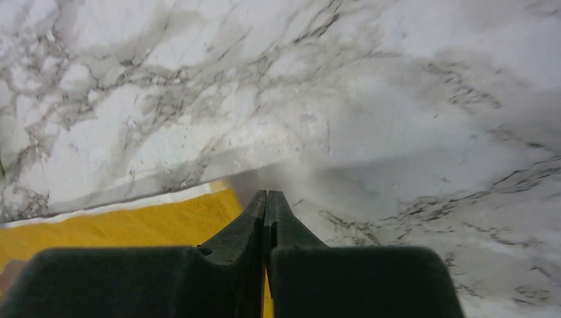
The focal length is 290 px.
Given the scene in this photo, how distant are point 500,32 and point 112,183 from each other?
0.298 meters

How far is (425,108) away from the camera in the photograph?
0.152 metres

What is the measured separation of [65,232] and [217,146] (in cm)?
23.4

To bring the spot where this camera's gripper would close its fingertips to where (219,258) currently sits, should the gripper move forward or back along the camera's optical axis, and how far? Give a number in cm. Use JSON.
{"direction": "back", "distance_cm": 11.0}

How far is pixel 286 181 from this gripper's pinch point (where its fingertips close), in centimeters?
4.3

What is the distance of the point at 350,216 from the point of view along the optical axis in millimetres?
177

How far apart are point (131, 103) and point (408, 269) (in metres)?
0.252

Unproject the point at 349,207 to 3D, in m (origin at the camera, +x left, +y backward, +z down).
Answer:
(-0.041, -0.177, 0.028)

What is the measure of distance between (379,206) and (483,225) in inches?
2.09

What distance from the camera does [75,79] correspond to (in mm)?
256

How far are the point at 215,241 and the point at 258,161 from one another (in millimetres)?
116

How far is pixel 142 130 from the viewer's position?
23.4 centimetres

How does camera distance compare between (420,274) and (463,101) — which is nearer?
(420,274)

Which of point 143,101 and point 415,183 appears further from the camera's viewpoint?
point 143,101

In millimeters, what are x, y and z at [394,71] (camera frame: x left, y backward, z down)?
(-61, -155, -48)

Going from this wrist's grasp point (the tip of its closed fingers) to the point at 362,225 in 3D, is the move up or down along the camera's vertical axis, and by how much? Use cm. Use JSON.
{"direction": "down", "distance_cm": 2.1}

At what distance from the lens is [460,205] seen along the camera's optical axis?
152 millimetres

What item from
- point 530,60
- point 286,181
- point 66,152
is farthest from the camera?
point 66,152

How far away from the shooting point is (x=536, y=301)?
0.480ft

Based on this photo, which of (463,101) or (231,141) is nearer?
(463,101)

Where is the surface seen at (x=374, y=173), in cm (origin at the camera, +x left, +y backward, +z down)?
(-5.3, -16.8, 0.7)

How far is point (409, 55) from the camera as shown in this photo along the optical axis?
0.495 feet

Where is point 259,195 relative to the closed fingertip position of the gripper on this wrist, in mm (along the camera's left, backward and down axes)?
(4, 14, -2)

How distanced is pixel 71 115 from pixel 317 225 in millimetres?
250

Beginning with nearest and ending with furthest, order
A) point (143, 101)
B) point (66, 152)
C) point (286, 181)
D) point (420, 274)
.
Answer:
point (420, 274) → point (286, 181) → point (143, 101) → point (66, 152)

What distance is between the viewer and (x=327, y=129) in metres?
0.174

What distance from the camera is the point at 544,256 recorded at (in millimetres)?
142
